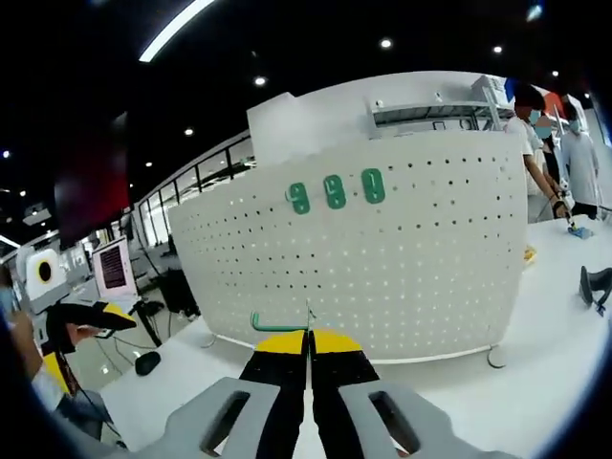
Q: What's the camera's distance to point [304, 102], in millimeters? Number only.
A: 2409
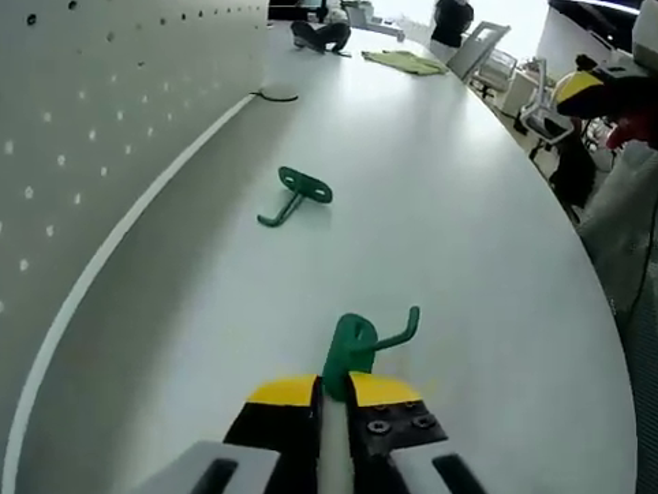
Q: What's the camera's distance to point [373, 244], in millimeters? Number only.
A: 190
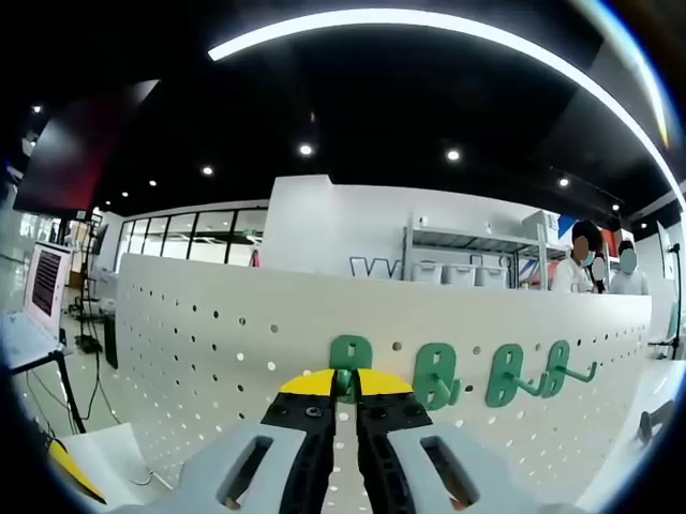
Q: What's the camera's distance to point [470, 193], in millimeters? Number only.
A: 2553
